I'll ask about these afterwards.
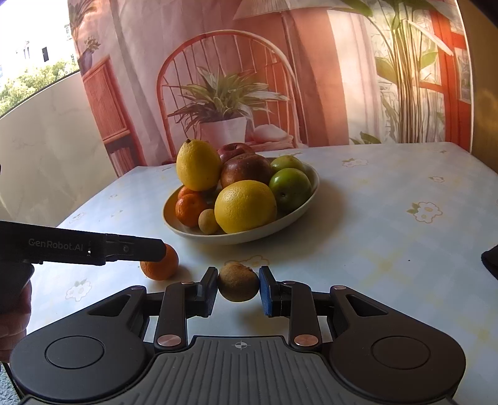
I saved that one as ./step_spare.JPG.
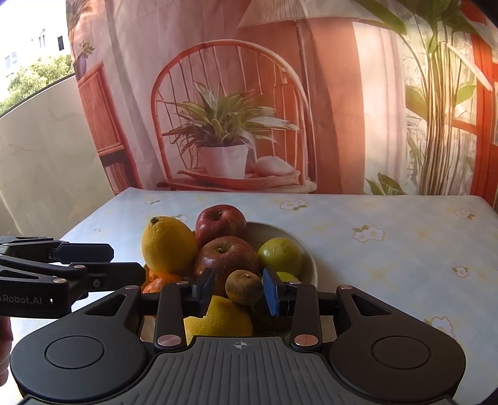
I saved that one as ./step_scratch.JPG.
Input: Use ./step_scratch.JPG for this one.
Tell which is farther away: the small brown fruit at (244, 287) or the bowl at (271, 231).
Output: Between the bowl at (271, 231) and the small brown fruit at (244, 287), the one that lies farther from the camera is the bowl.
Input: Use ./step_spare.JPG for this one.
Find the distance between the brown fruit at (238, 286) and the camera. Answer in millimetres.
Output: The camera is separated from the brown fruit at (238, 286) by 123 millimetres.
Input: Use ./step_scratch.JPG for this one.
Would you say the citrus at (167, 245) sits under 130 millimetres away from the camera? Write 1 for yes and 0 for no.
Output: 0
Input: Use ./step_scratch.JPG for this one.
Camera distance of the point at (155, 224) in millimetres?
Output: The point at (155, 224) appears at a camera distance of 201 millimetres.
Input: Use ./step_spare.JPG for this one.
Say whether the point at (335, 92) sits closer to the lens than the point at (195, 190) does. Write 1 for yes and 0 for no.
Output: 0
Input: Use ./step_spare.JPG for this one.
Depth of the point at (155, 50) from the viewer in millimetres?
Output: Along the camera's viewing axis, the point at (155, 50) is 504 millimetres out.
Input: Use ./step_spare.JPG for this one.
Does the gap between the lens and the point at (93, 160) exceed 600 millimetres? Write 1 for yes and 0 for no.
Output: 1
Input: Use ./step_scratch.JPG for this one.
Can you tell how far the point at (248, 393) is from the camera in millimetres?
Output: The point at (248, 393) sits 40 millimetres from the camera.
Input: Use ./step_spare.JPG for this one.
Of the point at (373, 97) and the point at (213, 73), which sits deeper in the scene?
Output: Of the pair the point at (373, 97) and the point at (213, 73), the one farther out is the point at (213, 73).
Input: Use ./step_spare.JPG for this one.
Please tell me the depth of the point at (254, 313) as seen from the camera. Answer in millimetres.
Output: The estimated depth of the point at (254, 313) from the camera is 159 millimetres.
